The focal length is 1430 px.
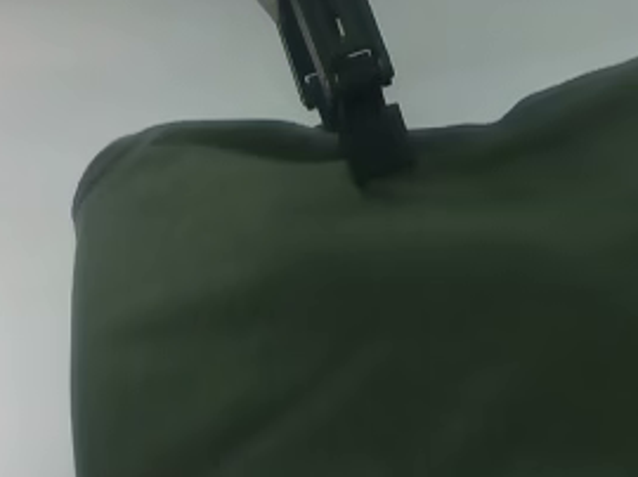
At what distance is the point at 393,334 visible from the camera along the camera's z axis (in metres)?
0.381

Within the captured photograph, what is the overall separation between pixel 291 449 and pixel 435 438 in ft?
0.114

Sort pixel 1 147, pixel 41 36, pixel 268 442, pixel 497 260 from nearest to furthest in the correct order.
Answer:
pixel 268 442 → pixel 497 260 → pixel 1 147 → pixel 41 36

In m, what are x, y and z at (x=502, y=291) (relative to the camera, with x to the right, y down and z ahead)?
(0.050, 0.015, 0.389)

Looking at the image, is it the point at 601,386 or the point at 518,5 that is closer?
the point at 601,386

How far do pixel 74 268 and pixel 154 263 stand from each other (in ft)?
0.108

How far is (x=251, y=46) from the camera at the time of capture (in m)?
0.597

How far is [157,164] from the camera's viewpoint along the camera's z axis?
1.552 ft

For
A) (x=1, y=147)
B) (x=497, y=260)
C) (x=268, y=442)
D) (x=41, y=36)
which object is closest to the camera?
(x=268, y=442)

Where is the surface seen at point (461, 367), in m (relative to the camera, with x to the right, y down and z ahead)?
(0.037, 0.033, 0.369)

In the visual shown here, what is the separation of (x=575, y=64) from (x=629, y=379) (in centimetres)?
21.1

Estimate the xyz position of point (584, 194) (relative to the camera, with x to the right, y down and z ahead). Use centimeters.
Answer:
(8.0, -1.3, 42.8)

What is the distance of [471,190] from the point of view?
0.437 metres

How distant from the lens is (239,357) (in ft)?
1.229

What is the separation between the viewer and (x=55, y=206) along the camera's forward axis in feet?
1.624

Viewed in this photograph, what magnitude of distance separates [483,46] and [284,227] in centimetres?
17.9

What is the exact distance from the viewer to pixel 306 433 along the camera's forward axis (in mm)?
350

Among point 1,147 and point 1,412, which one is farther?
point 1,147

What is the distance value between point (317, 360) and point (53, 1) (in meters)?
0.344

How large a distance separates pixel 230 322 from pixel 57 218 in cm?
12.1

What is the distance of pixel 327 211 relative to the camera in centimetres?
43.0

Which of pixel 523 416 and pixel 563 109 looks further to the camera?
pixel 563 109

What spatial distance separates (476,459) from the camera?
33.8 cm
